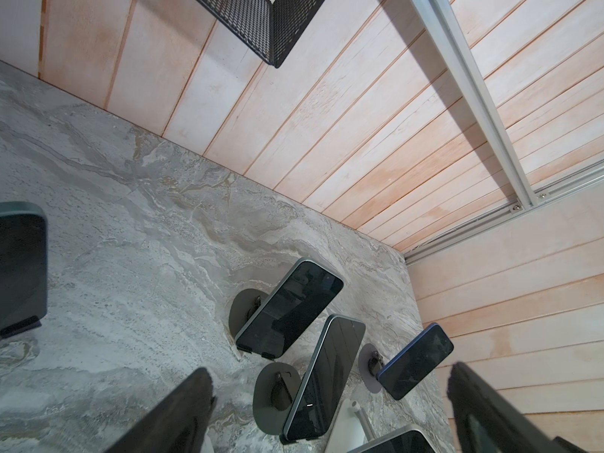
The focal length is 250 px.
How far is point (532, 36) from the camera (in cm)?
37.7
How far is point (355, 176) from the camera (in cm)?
56.0
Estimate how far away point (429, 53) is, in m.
0.38
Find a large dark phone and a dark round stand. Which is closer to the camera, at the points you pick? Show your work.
Large dark phone: at (421, 356), depth ≈ 46.6 cm
Dark round stand: at (278, 381), depth ≈ 36.3 cm
Depths: 36.3 < 46.6
Closer: dark round stand
